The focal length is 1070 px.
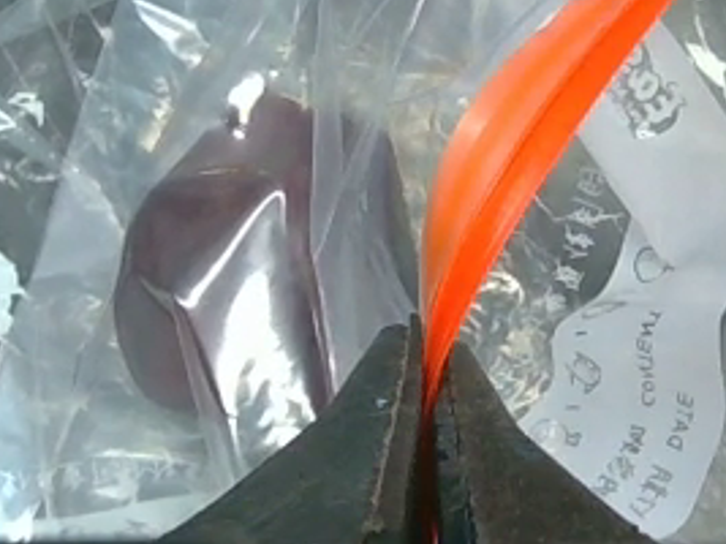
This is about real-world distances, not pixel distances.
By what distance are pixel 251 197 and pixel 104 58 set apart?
6.3 cm

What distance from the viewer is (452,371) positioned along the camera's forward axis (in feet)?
0.420

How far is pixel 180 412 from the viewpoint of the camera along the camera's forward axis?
1.036 feet

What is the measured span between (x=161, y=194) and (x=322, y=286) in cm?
5.4

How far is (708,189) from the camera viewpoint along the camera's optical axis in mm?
313

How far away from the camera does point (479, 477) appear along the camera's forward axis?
0.308ft

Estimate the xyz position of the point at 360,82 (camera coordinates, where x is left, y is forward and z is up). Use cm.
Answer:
(0.0, 31.6, 5.6)

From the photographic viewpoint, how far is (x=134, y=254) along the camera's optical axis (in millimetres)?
310

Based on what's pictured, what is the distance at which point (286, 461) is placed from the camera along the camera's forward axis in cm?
10.0

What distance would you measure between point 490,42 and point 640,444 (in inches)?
4.98

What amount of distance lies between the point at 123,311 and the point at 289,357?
0.050 meters

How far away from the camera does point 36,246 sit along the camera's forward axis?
1.052 feet

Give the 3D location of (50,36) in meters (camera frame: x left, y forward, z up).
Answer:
(0.093, 0.323, 0.070)

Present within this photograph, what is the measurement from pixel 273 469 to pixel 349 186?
0.217 metres

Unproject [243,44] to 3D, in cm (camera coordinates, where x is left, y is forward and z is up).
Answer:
(3.5, 32.0, 6.8)

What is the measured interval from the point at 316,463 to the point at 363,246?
0.696 ft

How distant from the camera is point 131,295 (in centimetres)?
31.0

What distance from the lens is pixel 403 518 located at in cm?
8.8
